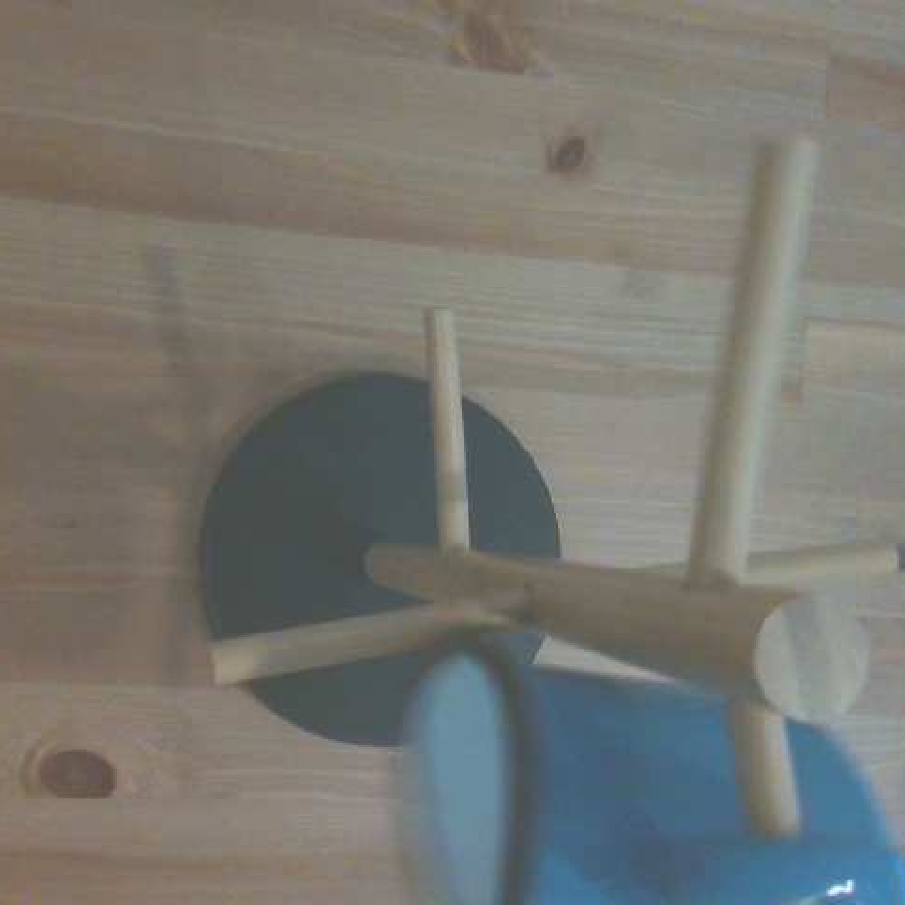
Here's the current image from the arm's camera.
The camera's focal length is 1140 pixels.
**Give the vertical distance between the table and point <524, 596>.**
21.4 centimeters.

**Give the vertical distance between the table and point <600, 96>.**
0.0 centimeters.

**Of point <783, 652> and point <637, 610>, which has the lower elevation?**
Point <637, 610>.

